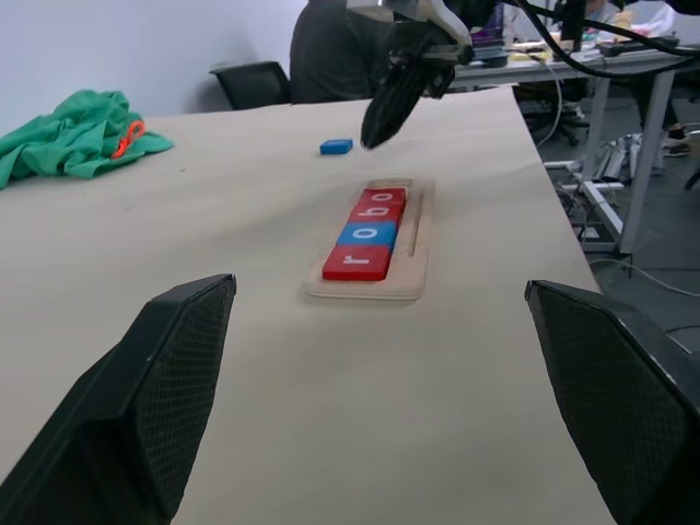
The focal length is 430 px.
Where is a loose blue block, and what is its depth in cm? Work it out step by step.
Position in the image: (336, 146)
Endpoints: (319, 147), (352, 147)
Size in pixels = 352 - 319 = 33 px
Physical size ≈ 3.5 cm
Depth = focal length · physical size / size in pixels = 430 · 3.5 / 33 = 45.6 cm
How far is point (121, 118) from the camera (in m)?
0.551
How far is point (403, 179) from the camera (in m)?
0.339
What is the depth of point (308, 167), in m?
0.425
